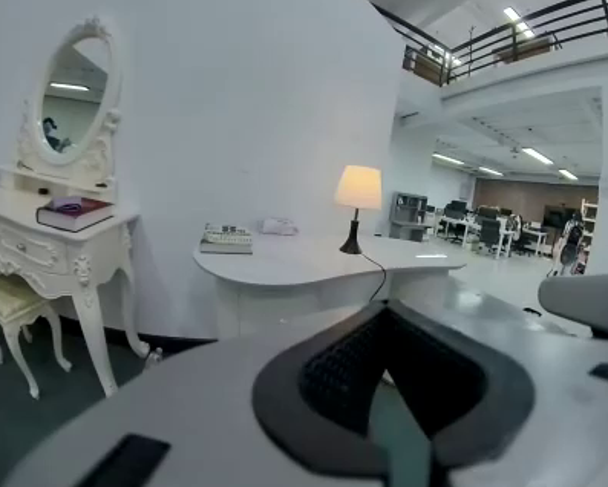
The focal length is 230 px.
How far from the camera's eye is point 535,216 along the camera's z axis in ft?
13.37

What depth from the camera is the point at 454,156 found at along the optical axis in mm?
4201

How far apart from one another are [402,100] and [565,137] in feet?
10.72

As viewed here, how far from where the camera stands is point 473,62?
214.3 cm

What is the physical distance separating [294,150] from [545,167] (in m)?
6.35

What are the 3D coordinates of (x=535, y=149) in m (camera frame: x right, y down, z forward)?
(4.249, -1.602, 2.652)

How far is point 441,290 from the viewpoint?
3.412ft

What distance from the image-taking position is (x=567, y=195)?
3.38m

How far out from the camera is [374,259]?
0.93 m

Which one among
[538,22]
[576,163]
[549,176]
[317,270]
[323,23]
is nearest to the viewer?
[317,270]

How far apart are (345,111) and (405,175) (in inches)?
139.94

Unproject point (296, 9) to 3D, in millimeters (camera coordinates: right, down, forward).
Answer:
(-142, -1224, 889)

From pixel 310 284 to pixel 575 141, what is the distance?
529.1 centimetres

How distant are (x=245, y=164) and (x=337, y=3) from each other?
3.553 ft

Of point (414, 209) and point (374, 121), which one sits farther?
point (414, 209)

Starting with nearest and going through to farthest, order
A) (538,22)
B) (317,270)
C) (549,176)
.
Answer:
(317,270) → (538,22) → (549,176)

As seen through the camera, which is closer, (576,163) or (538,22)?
(538,22)

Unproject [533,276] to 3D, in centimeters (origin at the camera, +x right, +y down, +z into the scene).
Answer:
(410.2, 88.8, 300.4)

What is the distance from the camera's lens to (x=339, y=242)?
1.13 m

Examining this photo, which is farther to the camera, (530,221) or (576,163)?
(530,221)

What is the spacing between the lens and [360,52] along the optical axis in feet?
3.34

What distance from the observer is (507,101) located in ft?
5.45

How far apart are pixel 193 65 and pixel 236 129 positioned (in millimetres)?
395
